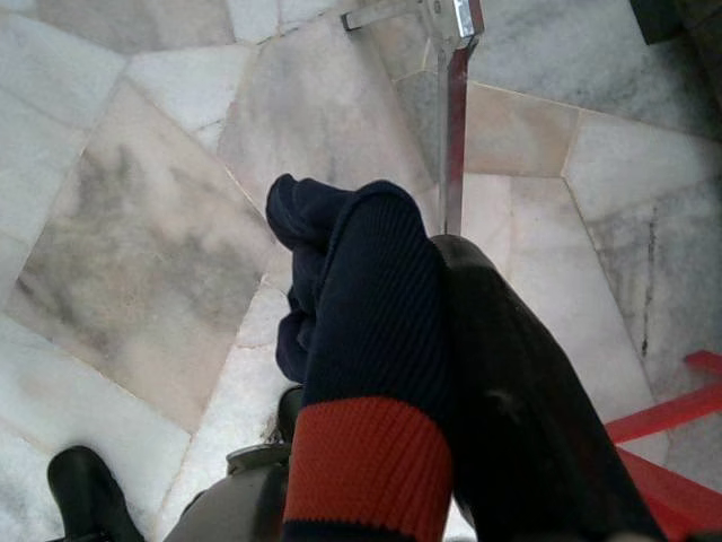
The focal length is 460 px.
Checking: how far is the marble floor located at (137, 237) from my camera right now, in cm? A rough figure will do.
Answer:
65 centimeters
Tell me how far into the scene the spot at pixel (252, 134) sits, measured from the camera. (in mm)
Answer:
673 millimeters
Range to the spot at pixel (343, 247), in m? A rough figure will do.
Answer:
0.07 meters
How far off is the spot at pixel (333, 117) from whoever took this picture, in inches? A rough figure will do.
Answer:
27 inches
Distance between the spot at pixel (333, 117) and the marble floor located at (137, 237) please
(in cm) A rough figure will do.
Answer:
34 centimeters
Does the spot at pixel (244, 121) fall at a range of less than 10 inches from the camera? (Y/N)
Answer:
N
